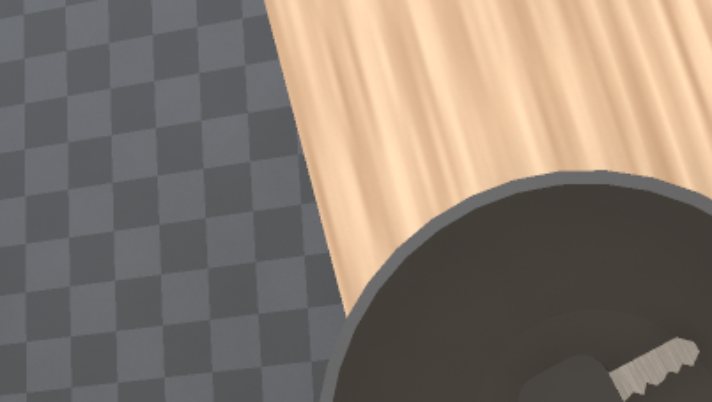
Compute the depth of the point at x=300, y=280 in camera coordinates. Use cm. 28.1 centimetres
What's the range from the camera to the point at x=38, y=365? Use cm. 30.1 centimetres
Say the depth of the point at x=394, y=294. Use cm. 23.6 centimetres
Based on this photo, what's the distance between the point at x=254, y=280 and the point at x=300, y=280? Use cm. 1.3 centimetres
